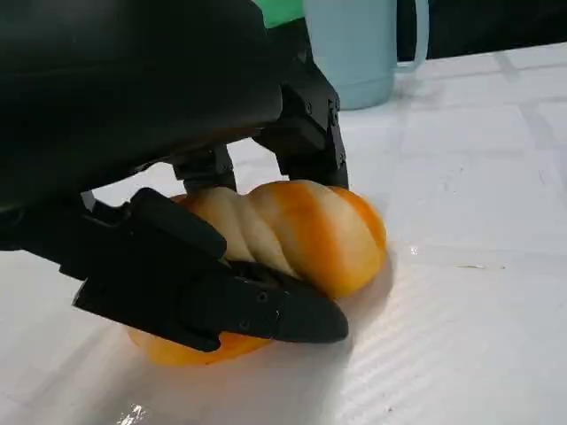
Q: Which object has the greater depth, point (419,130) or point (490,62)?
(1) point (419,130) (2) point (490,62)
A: 2
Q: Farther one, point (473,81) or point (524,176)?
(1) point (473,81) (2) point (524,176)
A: 1
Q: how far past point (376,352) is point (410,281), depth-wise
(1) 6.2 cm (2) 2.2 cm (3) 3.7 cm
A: 2
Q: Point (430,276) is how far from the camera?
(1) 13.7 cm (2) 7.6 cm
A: 1
